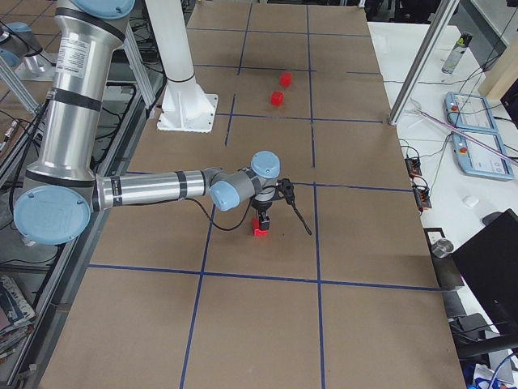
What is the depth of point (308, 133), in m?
1.40
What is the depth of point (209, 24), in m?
1.98
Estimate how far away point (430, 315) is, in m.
0.94
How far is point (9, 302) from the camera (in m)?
1.54
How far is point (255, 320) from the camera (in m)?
0.94
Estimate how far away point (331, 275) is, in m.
1.02
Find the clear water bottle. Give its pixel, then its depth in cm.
(456, 55), 178.4 cm
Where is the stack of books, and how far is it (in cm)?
(17, 318), 152.2 cm
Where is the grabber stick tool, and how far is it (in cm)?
(504, 154), 141.9 cm
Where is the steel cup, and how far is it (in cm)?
(442, 248), 108.5 cm
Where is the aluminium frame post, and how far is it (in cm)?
(444, 13), 102.0 cm
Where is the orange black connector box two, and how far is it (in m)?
(421, 192), 1.297 m
